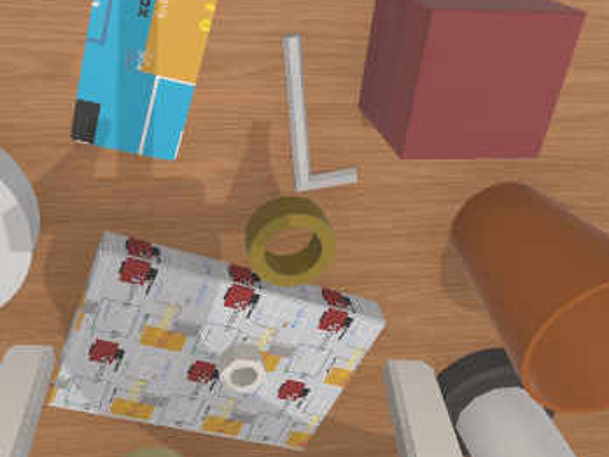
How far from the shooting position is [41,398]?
0.337ft

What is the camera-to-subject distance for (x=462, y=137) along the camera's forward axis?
25.9 cm

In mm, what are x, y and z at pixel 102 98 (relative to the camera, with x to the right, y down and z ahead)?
(-98, -63, 275)

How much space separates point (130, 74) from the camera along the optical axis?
272 millimetres

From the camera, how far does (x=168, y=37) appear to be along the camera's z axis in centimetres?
26.7

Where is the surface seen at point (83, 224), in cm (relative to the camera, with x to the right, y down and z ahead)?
(-12.0, -0.2, 31.1)

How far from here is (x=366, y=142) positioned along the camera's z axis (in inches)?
12.68

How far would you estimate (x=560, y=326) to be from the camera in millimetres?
346

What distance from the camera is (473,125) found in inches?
10.12

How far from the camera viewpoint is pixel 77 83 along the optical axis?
0.269 meters
